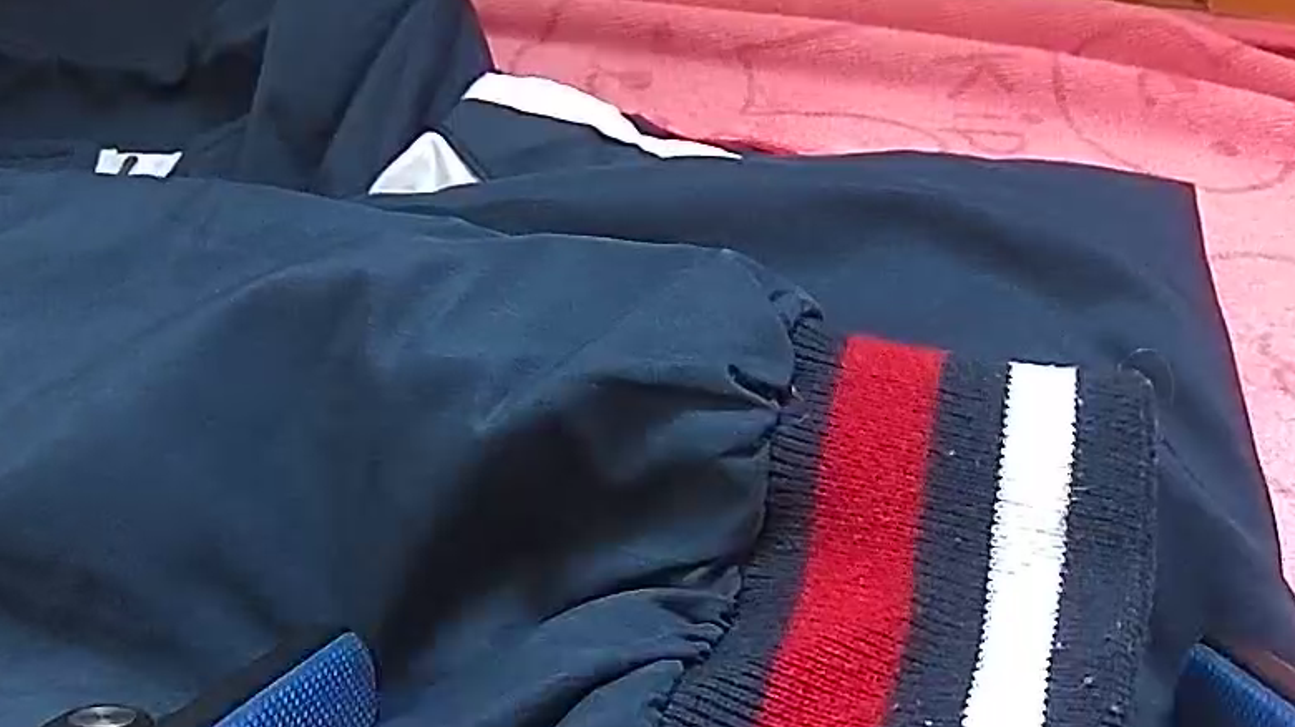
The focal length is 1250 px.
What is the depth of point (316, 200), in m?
0.191
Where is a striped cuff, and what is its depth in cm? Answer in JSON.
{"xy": [905, 678], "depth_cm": 12.4}
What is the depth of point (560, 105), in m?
0.218
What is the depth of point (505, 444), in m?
0.139
